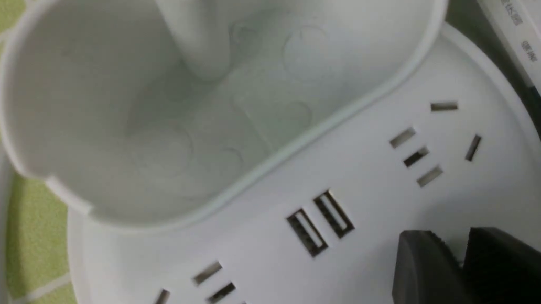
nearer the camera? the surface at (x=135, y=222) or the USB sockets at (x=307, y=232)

surface at (x=135, y=222)

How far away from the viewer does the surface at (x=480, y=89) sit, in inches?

5.1

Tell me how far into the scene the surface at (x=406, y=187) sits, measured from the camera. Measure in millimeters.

126

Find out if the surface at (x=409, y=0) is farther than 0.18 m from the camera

no

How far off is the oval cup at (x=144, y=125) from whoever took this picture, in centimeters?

12.5

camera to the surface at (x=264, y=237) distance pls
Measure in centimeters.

12.3

